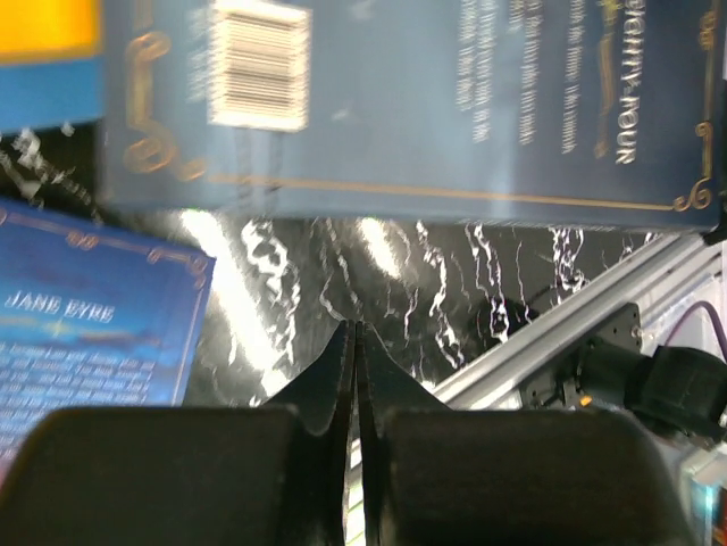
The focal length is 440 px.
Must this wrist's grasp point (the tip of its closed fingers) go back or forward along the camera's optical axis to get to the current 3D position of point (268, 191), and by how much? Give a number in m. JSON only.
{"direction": "back", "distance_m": 0.031}

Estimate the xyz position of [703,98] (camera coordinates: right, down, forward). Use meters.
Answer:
(0.132, -0.070, 0.171)

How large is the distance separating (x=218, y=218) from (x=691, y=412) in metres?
0.415

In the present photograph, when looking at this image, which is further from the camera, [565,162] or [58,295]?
[58,295]

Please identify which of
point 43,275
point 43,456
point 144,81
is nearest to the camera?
point 43,456

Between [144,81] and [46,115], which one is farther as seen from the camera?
[46,115]

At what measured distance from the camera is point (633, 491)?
0.101ft

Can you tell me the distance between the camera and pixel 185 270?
0.261 meters

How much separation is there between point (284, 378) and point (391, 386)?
255mm

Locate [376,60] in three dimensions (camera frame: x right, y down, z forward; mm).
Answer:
(3, -59, 121)

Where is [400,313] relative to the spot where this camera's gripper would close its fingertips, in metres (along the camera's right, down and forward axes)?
(0.031, 0.011, 0.224)

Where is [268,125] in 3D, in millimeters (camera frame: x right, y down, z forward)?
(-25, -39, 114)

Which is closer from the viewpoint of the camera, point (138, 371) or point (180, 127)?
point (180, 127)

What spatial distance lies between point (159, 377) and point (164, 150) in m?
0.183

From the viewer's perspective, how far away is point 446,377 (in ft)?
1.348

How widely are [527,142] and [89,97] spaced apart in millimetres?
232

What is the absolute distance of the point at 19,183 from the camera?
238 millimetres

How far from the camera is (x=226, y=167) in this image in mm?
115

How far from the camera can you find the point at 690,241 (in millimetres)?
590

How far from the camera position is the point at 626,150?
159 millimetres

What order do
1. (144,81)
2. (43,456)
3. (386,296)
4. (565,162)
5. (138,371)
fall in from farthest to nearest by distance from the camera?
(386,296) → (138,371) → (565,162) → (144,81) → (43,456)

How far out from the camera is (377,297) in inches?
14.19

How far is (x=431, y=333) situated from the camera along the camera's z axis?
39.3 centimetres

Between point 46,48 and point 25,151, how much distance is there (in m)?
0.146

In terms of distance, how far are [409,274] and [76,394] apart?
245mm

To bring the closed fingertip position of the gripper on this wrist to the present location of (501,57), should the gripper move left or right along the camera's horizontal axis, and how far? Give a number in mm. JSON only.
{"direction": "right", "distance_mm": 44}

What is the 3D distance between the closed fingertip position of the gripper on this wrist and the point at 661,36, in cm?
15.2
